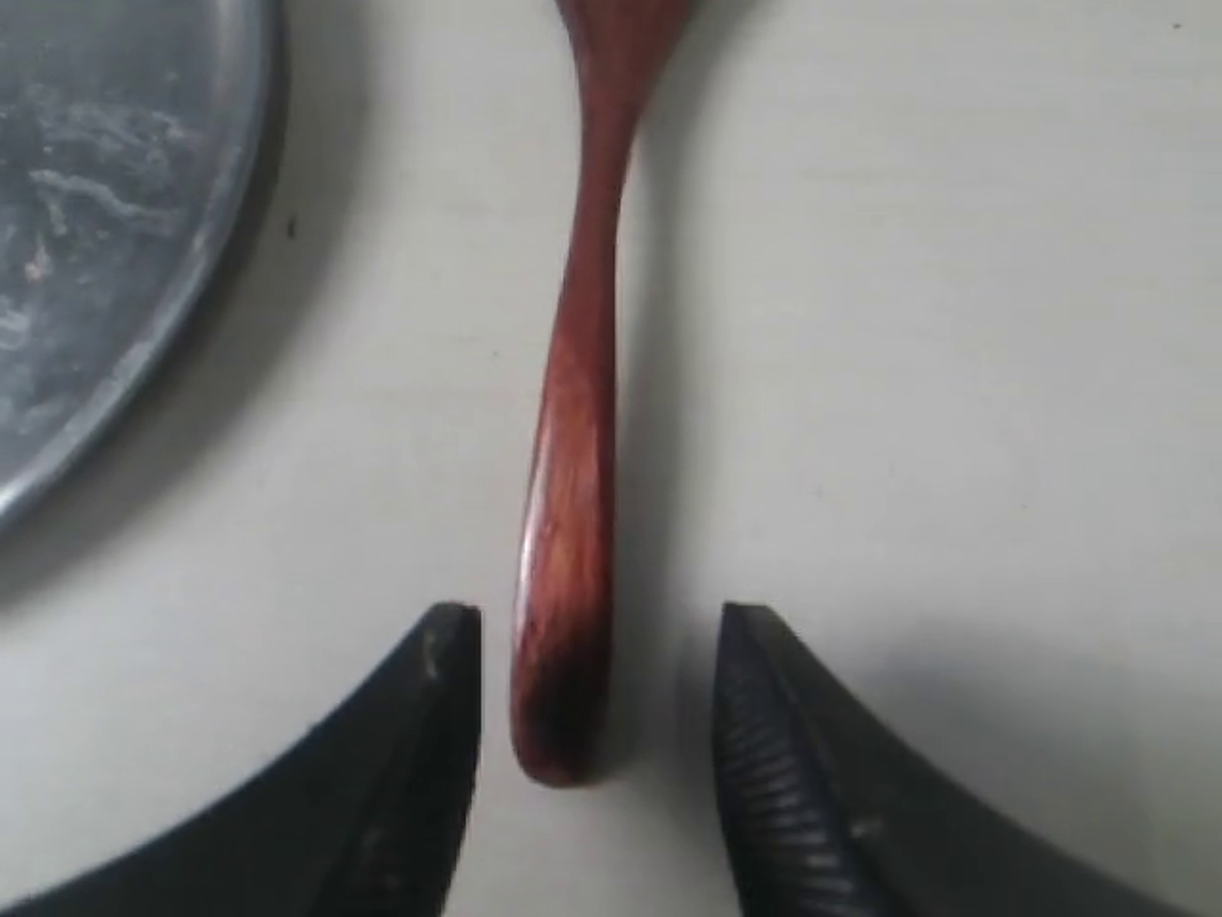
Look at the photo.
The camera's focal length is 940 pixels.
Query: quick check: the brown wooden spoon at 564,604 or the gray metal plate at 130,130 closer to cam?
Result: the brown wooden spoon
